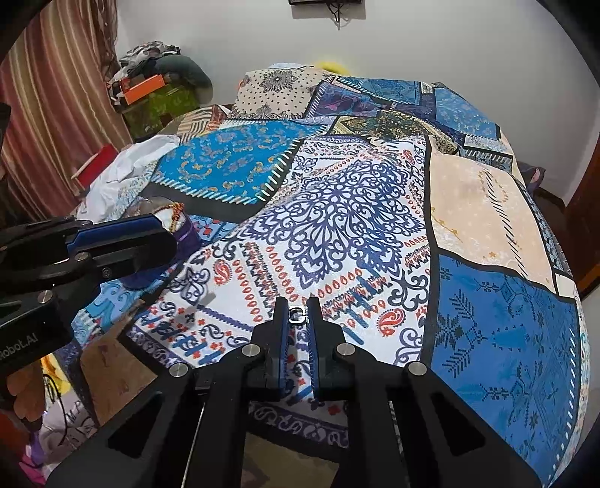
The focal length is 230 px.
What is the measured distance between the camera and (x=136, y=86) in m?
0.948

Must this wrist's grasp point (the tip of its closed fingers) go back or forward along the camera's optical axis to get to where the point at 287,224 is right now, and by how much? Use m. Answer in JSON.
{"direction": "forward", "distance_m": 0.030}

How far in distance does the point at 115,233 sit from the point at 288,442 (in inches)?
5.09

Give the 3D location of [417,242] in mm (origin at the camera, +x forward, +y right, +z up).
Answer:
(144, 87, 4)

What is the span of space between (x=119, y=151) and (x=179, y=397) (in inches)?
78.32

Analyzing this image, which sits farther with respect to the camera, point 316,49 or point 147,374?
point 316,49

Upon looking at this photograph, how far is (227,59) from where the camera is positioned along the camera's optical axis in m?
1.158

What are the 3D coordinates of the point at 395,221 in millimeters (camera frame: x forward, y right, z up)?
(161, 77, 20)

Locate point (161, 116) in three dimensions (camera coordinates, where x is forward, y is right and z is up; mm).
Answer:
(1045, -765, 773)

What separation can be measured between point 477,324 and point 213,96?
1.945 m

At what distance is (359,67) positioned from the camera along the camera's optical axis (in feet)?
3.333

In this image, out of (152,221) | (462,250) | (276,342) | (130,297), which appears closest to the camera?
(276,342)

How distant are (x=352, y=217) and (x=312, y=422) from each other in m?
0.128

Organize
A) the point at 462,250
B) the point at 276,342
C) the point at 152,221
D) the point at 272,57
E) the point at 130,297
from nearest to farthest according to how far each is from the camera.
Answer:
the point at 276,342, the point at 152,221, the point at 462,250, the point at 130,297, the point at 272,57

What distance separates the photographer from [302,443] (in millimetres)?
70

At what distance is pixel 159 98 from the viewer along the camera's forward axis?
1.111 m

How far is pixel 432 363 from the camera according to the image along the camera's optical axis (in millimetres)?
95

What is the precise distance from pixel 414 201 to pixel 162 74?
170.4 cm

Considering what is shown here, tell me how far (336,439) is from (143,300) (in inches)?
5.83

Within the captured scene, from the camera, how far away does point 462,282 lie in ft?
0.396

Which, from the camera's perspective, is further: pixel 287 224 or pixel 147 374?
pixel 287 224

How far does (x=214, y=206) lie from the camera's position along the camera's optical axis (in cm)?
25.2

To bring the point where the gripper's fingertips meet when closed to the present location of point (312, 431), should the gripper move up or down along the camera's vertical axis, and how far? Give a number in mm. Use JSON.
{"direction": "down", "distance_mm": 40}

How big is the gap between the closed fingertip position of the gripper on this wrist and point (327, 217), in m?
0.067

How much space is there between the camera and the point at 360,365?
7.0 cm

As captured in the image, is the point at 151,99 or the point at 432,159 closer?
the point at 432,159

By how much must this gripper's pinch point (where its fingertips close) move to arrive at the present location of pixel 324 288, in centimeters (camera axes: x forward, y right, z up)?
(0.3, 1.8, 1.4)
